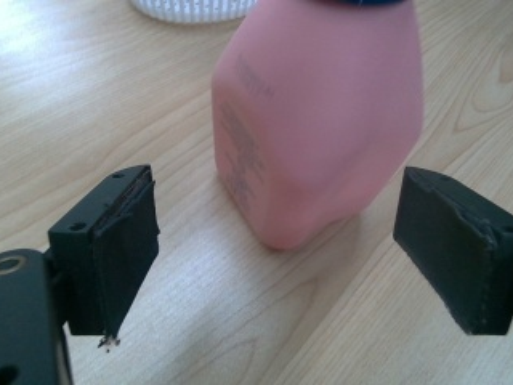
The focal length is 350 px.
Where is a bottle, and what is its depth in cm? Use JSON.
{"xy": [318, 77], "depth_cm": 9.9}
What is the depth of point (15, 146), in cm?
19.2
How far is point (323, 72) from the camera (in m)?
0.10
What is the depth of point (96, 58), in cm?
23.5
